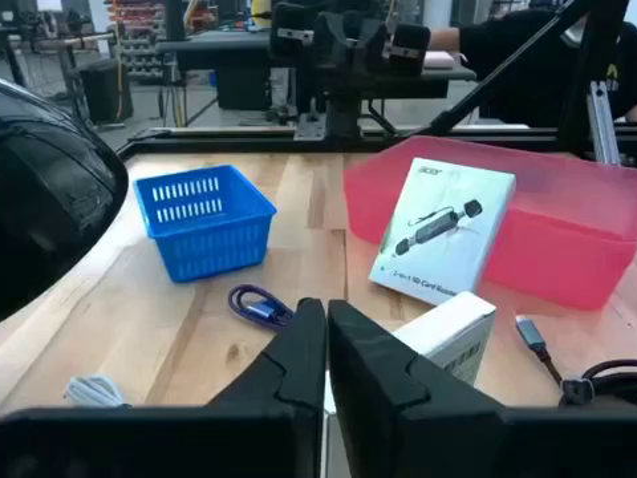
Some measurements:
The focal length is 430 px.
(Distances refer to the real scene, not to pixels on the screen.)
<question>How far from pixel [400, 306] is pixel [337, 288]? Reply in plain English.</question>
<answer>Somewhere around 6.1 cm.</answer>
<question>Could you work out the distance between pixel [527, 186] and pixel [527, 337]? Reply in plain English.</question>
<answer>Best guess: 14.9 cm.</answer>
<question>Note to self: check how much farther pixel [291, 195] is from the camera than pixel [284, 372]. Reply in plain English.</question>
<answer>Pixel [291, 195] is 51.5 cm farther back.</answer>
<question>Estimate depth: pixel [527, 186]. Reply in plain English.</question>
<answer>Roughly 42.3 cm from the viewpoint.</answer>
<question>In terms of distance from the camera, by what margin does pixel [400, 306] exceed pixel [5, 247]? Reply in plain English.</question>
<answer>Pixel [400, 306] sits 24.3 cm further back.</answer>
<question>Depth to pixel [527, 337], please. Reply in plain English.</question>
<answer>I'd say 35.5 cm.</answer>
<question>How far is pixel [337, 288] from me, looking through this camera? Reply in plain English.</question>
<answer>Close to 41.6 cm.</answer>
